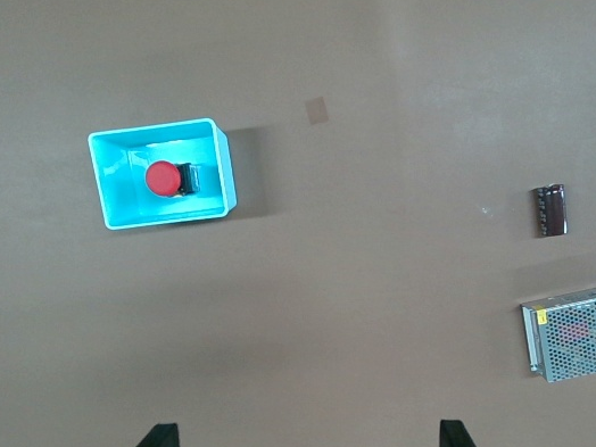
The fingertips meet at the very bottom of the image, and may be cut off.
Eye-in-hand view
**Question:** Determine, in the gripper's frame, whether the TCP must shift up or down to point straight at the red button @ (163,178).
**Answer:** up

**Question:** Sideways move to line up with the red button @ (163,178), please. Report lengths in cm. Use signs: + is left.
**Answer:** 18.7

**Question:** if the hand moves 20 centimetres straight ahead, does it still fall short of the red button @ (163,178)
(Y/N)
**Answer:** Y.

